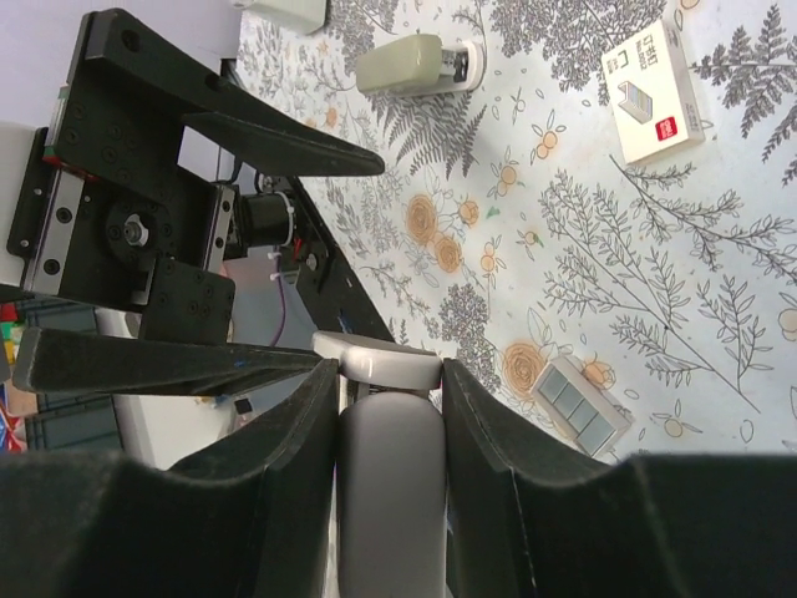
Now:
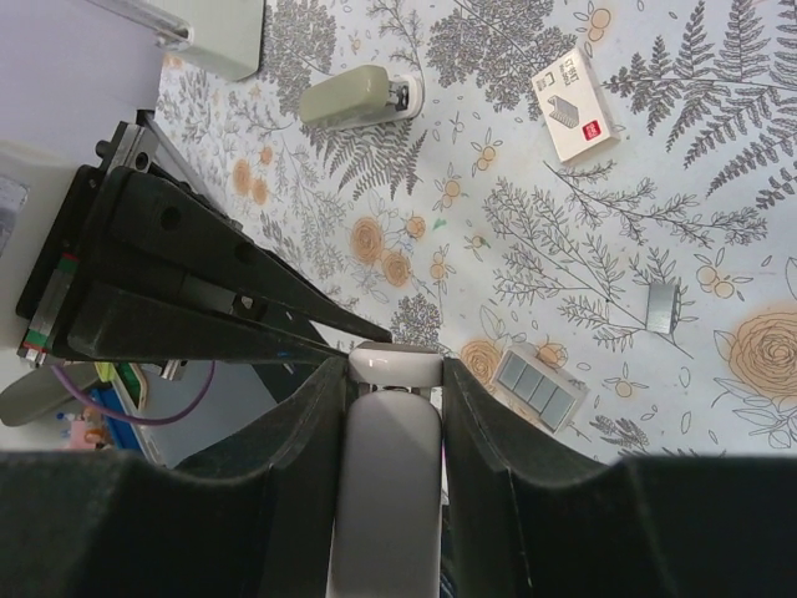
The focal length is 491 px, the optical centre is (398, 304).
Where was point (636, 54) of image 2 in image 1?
[740, 28]
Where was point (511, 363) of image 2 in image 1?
[553, 375]
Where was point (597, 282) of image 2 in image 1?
[656, 304]
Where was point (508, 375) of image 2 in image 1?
[550, 387]
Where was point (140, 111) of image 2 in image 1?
[223, 60]
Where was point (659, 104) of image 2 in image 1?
[761, 97]
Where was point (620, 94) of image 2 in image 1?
[712, 80]
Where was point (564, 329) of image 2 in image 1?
[615, 350]
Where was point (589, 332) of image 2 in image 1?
[642, 358]
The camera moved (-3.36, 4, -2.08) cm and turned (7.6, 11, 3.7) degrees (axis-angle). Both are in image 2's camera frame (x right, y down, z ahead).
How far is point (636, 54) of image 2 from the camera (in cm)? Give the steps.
Match in image 1: (740, 28)
Lens distortion: small
Without the rotation = (740, 28) rotated by (-7.6, -11, -3.7) degrees = (587, 115)
Shift in y = 115 - 54 = 61 px
Pixels from centre = 115 - 304 = -189 px
Depth = (focal length * move down - pixels from centre * move ahead) / shift = (491 * 4 - (-189) * (-2.08)) / 61 = (1964 - 393.12) / 61 = 1570.88 / 61 = 25.8 cm
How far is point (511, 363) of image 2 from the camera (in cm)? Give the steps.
Match in image 1: (553, 375)
Lens distortion: small
Without the rotation = (553, 375) rotated by (-7.6, -11, -3.7) degrees = (463, 432)
Shift in y = 432 - 363 = 69 px
Pixels from centre = 432 - 304 = 128 px
Depth = (focal length * move down - pixels from centre * move ahead) / shift = (491 * 4 - 128 * (-2.08)) / 69 = (1964 - (-266.24)) / 69 = 2230.24 / 69 = 32.3 cm
